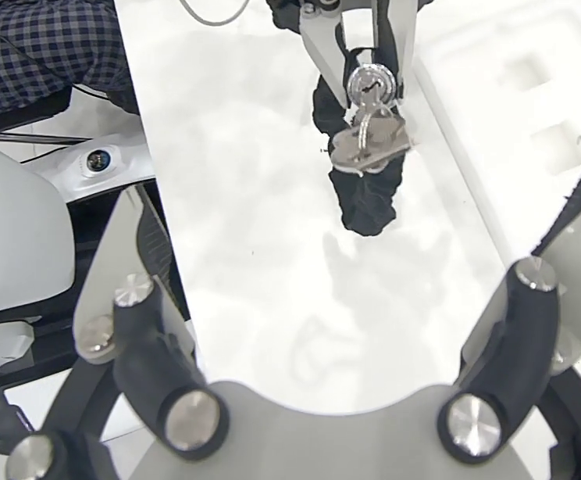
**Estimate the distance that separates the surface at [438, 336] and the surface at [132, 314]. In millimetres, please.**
381mm.

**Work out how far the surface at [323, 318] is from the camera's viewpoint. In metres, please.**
0.434m.

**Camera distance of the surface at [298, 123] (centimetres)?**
44.1cm.

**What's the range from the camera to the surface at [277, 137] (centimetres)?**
44.7cm.

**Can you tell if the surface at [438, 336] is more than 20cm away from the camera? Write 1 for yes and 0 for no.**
1

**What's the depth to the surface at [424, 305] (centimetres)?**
40.9cm.

